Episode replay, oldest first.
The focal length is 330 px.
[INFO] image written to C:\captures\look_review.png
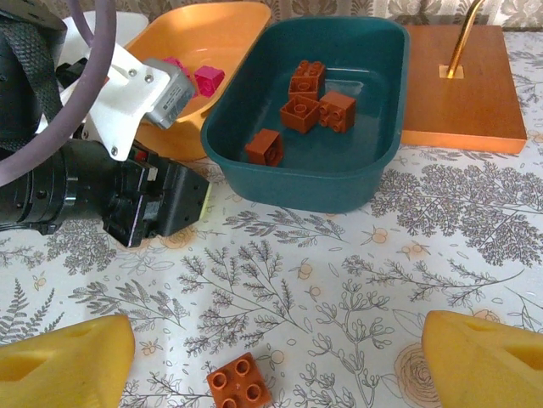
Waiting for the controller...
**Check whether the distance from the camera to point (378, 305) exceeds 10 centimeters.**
yes

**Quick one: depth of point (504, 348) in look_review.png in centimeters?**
6.9 centimeters

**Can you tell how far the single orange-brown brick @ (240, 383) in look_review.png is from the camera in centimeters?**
20.4 centimeters

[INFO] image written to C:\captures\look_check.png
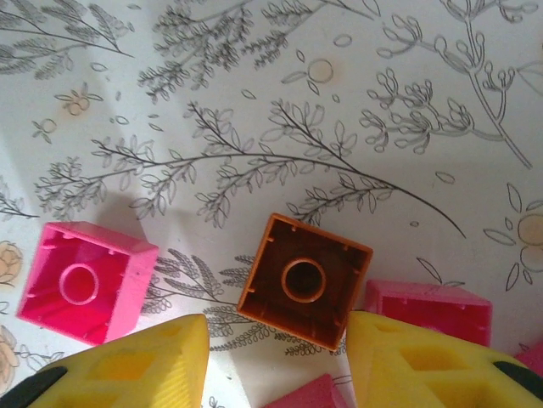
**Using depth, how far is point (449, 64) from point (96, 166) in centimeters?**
13.7 centimeters

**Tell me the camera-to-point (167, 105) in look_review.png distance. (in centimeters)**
22.4 centimeters

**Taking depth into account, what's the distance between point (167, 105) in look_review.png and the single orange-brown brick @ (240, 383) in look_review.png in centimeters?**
18.6 centimeters

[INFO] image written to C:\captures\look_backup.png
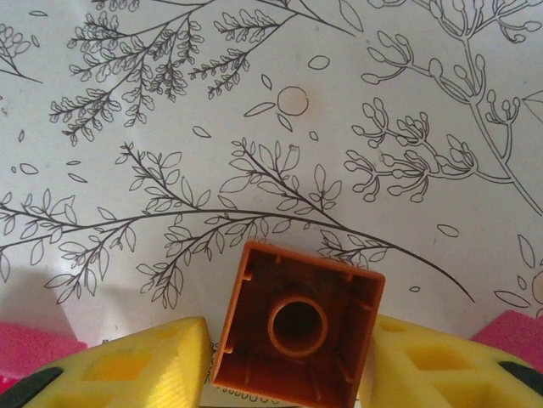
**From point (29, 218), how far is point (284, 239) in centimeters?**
7.3 centimeters

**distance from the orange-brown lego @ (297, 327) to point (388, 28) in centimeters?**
8.9 centimeters

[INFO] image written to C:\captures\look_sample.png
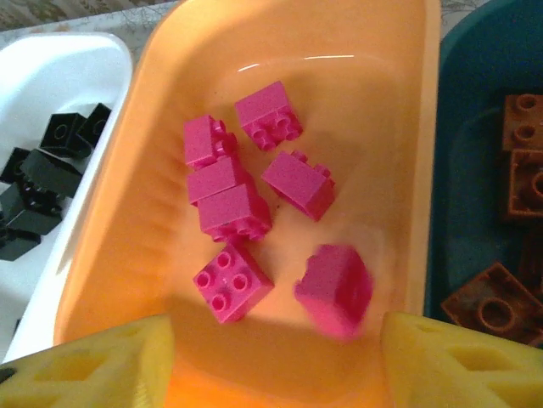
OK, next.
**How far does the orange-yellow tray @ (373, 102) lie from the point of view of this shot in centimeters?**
20.3 centimeters

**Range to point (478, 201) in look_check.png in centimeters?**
11.5 centimeters

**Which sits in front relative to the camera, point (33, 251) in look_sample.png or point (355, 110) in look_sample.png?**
point (355, 110) in look_sample.png

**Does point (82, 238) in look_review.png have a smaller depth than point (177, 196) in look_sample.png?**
no

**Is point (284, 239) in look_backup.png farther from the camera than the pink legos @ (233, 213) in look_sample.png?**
no

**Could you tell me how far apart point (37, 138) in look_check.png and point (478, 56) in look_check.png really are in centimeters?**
17.0 centimeters

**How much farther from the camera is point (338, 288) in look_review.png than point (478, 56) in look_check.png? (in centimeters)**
13.6 centimeters

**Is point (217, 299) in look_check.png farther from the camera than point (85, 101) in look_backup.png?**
yes

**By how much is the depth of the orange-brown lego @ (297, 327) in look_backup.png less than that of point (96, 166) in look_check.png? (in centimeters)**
4.3 centimeters

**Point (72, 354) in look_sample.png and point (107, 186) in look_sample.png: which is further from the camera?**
point (107, 186) in look_sample.png

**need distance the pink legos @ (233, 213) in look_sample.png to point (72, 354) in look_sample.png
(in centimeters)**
11.4 centimeters

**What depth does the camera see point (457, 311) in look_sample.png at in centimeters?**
14.2 centimeters

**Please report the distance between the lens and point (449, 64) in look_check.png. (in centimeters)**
11.8 centimeters

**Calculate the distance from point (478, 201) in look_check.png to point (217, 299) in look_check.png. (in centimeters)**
9.9 centimeters

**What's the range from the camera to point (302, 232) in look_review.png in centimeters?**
28.7 centimeters

